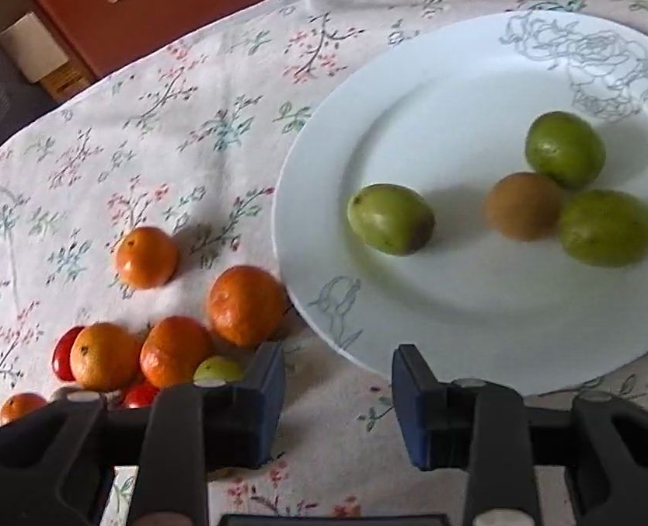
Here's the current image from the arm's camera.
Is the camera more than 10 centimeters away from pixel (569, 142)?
yes
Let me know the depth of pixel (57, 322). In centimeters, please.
30.9 centimeters
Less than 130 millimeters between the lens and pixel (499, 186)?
no
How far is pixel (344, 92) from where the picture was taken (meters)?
0.291 meters
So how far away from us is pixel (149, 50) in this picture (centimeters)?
41.0 centimeters
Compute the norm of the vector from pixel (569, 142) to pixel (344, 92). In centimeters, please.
12.8 centimeters
